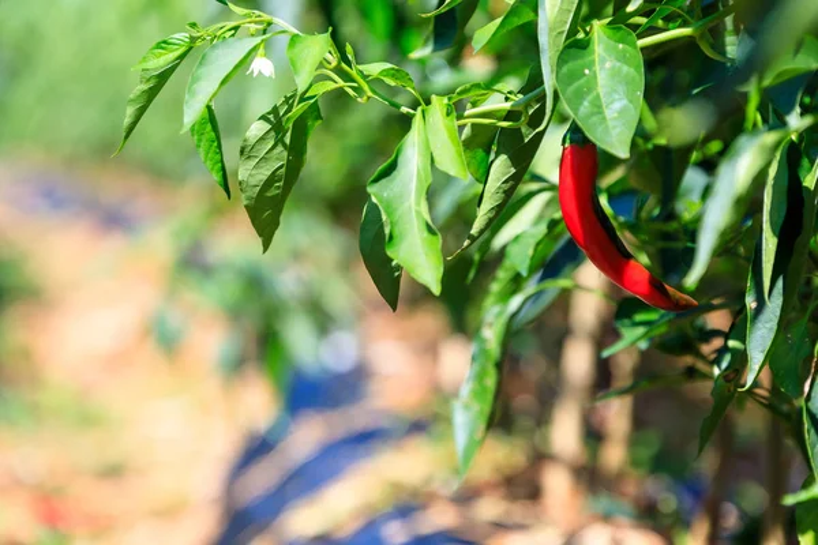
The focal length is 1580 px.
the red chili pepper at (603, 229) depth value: 66.3 centimeters
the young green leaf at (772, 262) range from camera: 59.9 centimeters
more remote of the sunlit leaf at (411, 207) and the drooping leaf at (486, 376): The drooping leaf
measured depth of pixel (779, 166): 60.5 centimeters
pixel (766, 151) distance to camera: 59.3 centimeters
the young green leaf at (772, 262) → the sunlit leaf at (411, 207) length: 13.9 centimeters
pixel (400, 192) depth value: 61.2 centimeters
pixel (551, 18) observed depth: 60.6 centimeters
